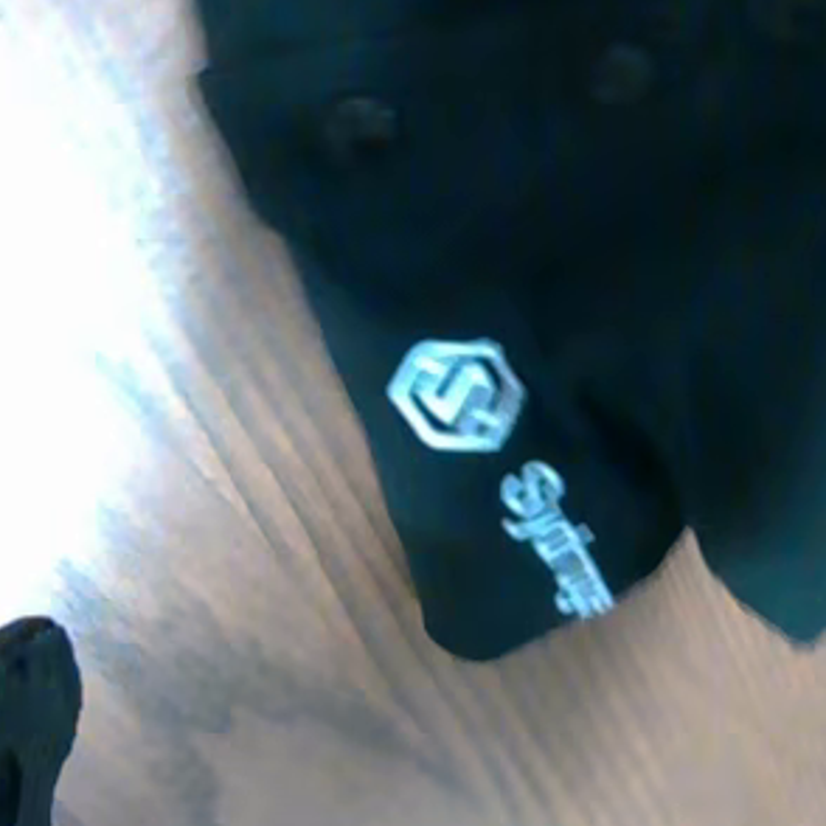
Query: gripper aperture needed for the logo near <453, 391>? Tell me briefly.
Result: I'd estimate 26 mm.
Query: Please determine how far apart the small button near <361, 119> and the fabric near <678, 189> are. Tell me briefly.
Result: Best guess: 62 mm.
